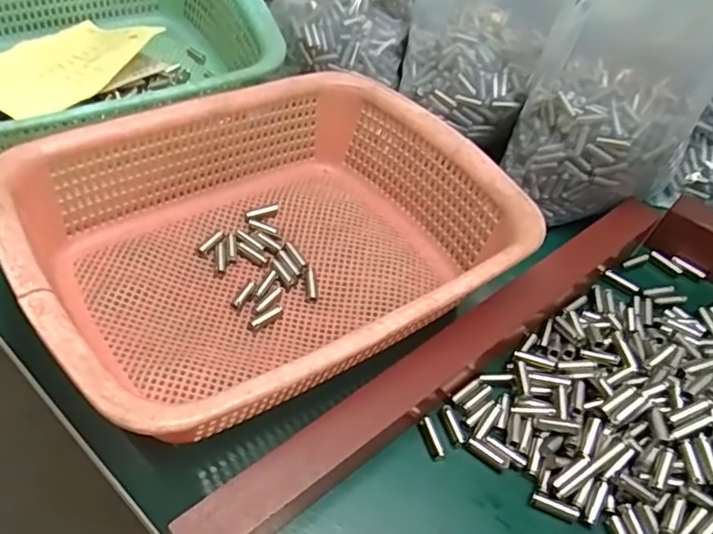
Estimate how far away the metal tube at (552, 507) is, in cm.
31.7
